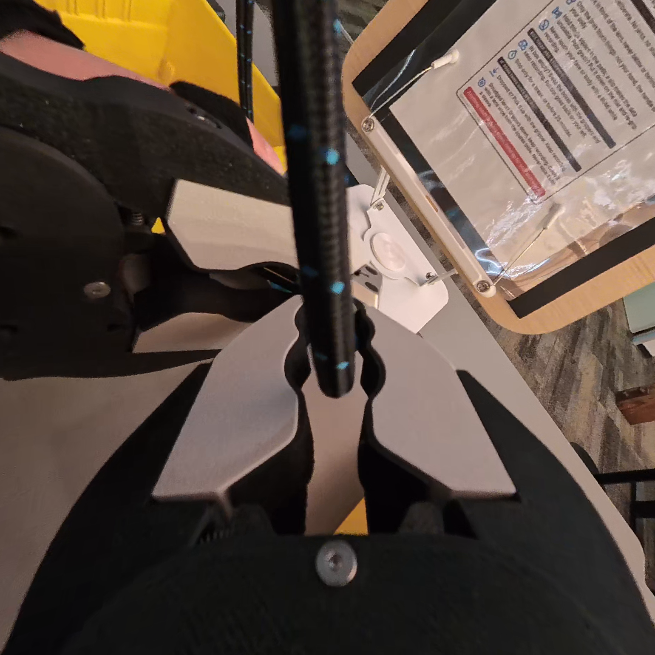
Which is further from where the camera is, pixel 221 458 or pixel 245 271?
pixel 245 271

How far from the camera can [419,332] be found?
0.466 m

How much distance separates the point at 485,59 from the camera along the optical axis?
0.288m

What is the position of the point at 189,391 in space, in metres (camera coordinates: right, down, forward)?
(-0.034, 0.016, 0.088)

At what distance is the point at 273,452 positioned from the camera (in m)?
0.071

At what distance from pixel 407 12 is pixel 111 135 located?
0.358 metres

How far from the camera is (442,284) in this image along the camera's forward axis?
537mm

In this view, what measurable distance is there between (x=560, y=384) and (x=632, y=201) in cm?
228.0

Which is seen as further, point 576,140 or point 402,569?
point 576,140

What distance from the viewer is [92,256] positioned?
0.285 feet

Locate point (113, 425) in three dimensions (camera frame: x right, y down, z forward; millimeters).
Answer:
(-149, 69, 248)

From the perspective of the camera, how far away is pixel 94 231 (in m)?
0.082

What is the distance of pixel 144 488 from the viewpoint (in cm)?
6.6

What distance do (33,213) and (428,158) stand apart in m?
0.327

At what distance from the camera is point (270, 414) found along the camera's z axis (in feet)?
0.265

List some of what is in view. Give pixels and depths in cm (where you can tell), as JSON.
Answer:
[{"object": "white base plate", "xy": [401, 270], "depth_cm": 48.6}, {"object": "yellow bin", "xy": [132, 14], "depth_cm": 33.5}, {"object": "black braided HDMI cable", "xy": [317, 164]}, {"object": "wood-framed sign board", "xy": [551, 115], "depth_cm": 27.9}]

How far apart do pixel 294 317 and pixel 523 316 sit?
0.963 feet

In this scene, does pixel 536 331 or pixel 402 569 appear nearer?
pixel 402 569
